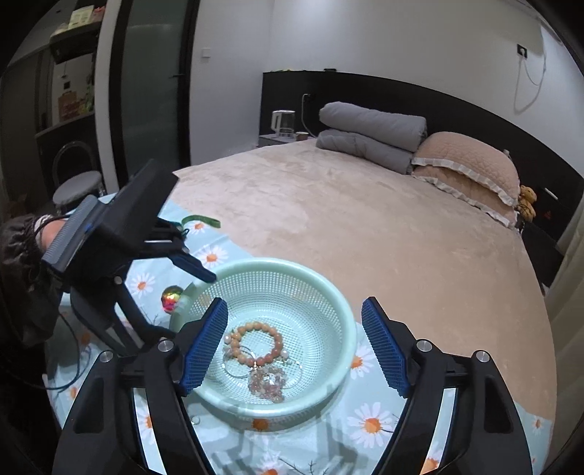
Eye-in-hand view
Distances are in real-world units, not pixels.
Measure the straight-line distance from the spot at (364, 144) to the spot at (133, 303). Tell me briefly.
50.1 inches

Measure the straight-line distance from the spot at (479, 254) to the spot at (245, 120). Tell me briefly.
86.0 inches

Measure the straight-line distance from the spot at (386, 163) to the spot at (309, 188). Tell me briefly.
25.7 inches

